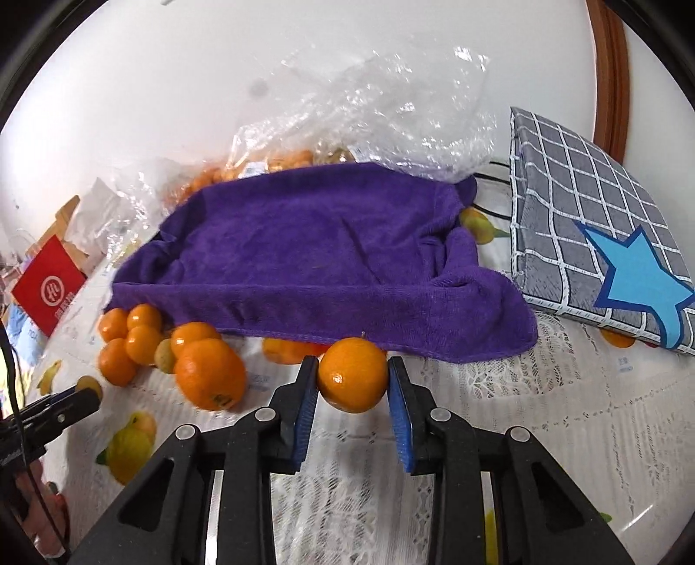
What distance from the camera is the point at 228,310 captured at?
0.164 metres

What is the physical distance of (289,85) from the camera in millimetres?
322

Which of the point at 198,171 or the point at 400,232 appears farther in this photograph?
the point at 198,171

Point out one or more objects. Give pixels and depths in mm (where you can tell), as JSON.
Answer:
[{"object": "orange", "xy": [353, 374], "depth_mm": 101}, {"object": "red packet", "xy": [47, 291]}, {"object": "blue star", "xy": [608, 243]}]

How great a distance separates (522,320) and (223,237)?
293mm

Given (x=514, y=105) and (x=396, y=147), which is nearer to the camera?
(x=396, y=147)

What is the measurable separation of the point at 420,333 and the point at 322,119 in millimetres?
366

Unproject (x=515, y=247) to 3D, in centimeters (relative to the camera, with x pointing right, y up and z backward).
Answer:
(12.6, 3.7, -17.8)

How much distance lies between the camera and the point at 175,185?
0.355 m

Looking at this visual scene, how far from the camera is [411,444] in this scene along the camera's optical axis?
0.225ft

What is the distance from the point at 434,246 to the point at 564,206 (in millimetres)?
159

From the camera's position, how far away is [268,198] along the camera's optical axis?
1.026ft

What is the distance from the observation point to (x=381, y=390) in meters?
0.104

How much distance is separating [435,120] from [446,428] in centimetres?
30.9

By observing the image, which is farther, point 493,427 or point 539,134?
point 539,134

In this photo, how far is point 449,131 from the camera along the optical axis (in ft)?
0.804

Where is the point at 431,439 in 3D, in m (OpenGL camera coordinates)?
(0.024, -0.044, -0.071)

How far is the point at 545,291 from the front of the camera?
0.141m
